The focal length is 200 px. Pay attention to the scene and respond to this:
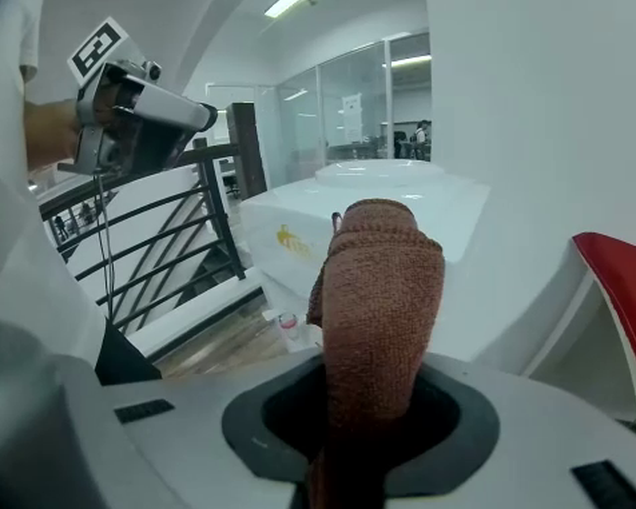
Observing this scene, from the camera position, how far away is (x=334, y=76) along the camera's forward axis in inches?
97.41

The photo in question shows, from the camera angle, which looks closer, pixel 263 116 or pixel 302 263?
pixel 302 263

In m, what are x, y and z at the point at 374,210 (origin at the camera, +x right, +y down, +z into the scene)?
(0.026, -0.021, 0.091)

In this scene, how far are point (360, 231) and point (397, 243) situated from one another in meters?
0.016

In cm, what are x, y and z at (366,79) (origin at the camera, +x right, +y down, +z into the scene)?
(55.5, -241.4, 217.0)

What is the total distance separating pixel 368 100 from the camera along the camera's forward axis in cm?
230.0

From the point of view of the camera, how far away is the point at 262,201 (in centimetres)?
24.3

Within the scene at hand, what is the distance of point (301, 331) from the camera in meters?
0.300

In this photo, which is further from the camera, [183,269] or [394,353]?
[183,269]

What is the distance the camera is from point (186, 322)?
4.078 ft

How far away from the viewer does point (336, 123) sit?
2.830 meters

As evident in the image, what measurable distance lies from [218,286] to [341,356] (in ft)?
5.484

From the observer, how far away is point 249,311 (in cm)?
139.2

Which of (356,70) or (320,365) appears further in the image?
(356,70)

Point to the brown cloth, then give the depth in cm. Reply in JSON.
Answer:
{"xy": [378, 293], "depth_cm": 6.7}

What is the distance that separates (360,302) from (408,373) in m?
0.032

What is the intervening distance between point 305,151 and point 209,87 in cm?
205.1

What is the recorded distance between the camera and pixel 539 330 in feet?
1.096
